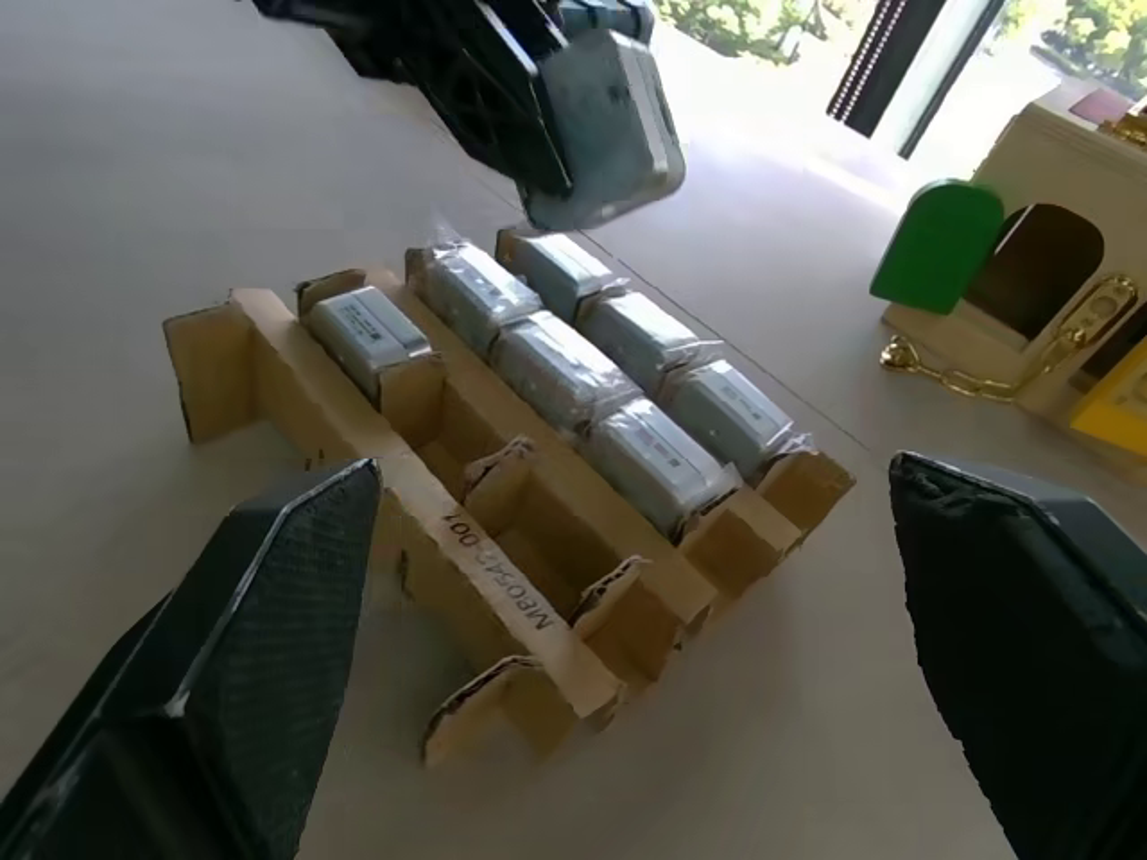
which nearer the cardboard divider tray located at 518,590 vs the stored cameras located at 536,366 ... The cardboard divider tray.
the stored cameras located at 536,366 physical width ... 0.032 m.
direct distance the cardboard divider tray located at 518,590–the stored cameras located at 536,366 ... 0.085 m.
